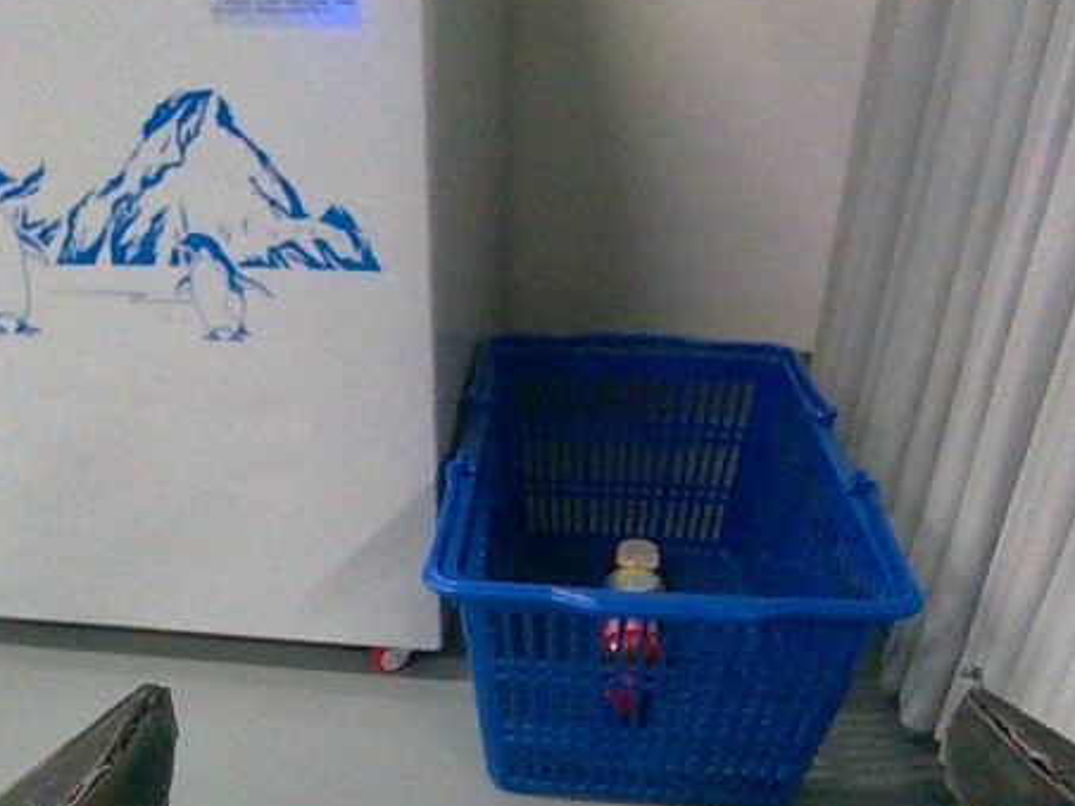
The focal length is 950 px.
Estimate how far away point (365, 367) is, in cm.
74.0
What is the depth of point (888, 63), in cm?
88.8
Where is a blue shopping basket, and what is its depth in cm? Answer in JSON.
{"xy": [740, 690], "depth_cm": 71.3}
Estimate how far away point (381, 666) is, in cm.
90.9
